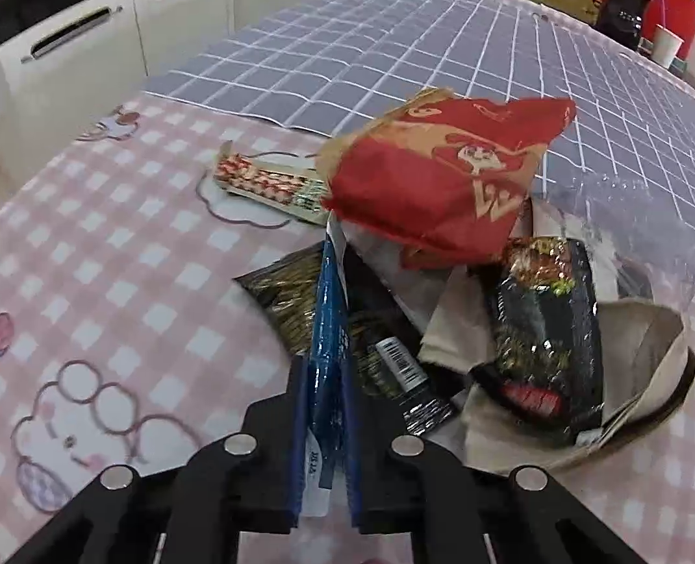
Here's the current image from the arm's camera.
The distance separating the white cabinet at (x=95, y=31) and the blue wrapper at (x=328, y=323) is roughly 41 in.
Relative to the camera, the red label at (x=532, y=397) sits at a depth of 4 in.
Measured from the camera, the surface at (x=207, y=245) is 7 in away.
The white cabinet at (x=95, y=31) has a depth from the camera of 28 in.
